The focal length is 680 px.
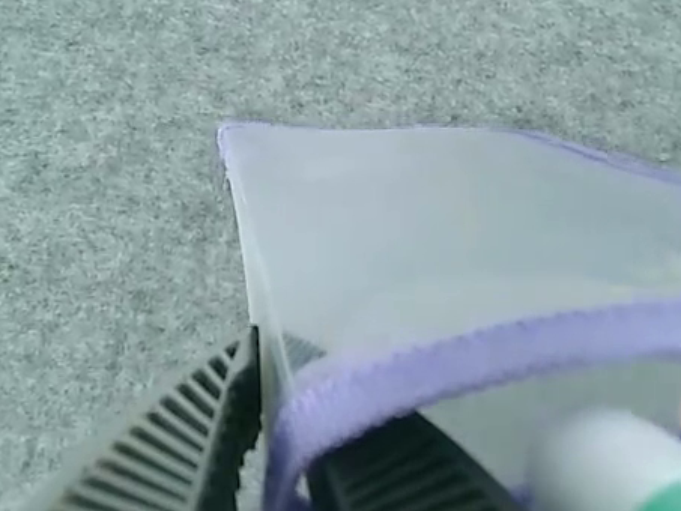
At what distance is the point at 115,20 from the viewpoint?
0.299m

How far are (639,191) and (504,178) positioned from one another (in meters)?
0.057

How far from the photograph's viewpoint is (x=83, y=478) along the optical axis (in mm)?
92

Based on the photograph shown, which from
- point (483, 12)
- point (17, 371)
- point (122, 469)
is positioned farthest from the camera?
point (483, 12)

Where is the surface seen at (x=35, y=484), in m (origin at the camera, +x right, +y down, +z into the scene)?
(-0.113, 0.085, 0.250)

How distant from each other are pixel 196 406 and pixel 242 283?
0.549 ft

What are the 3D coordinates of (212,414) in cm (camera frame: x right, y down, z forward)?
(-2.0, 2.5, 10.8)

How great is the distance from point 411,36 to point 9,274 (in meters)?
0.201

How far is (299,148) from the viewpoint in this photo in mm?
279

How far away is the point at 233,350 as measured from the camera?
13.3 centimetres

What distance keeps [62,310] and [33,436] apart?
48 millimetres

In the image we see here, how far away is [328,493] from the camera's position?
9.7 cm

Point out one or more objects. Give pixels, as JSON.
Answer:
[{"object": "purple pouch", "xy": [469, 239]}]

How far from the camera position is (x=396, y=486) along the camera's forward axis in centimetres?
9.4

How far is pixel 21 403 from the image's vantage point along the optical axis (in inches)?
10.06

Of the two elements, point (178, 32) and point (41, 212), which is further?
point (178, 32)

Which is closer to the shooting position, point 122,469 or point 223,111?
point 122,469

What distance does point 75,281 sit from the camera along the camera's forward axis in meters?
0.269
